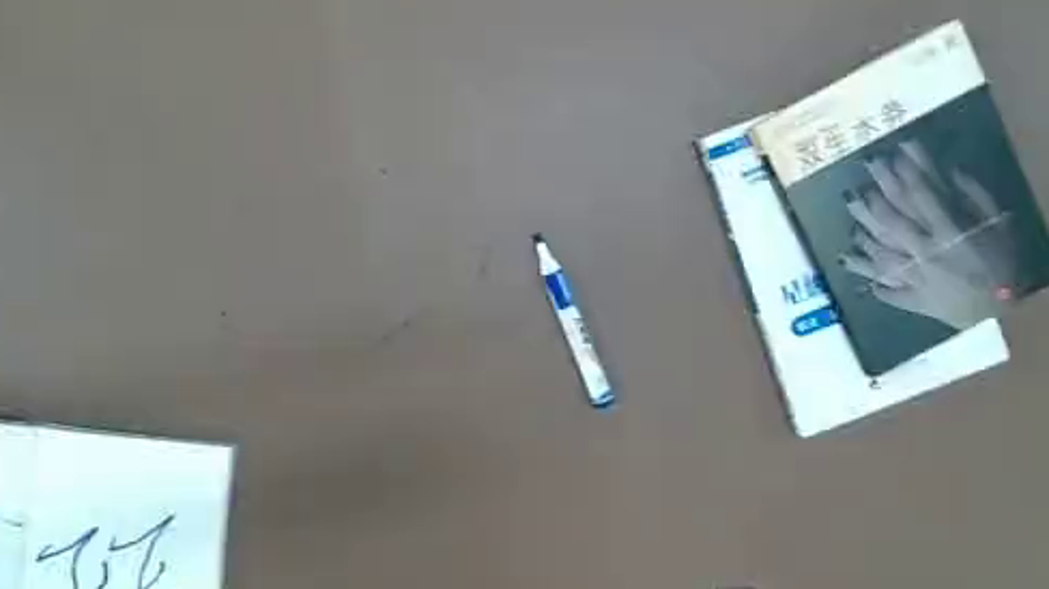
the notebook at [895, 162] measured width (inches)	6.4
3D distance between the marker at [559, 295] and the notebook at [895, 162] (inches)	10.2
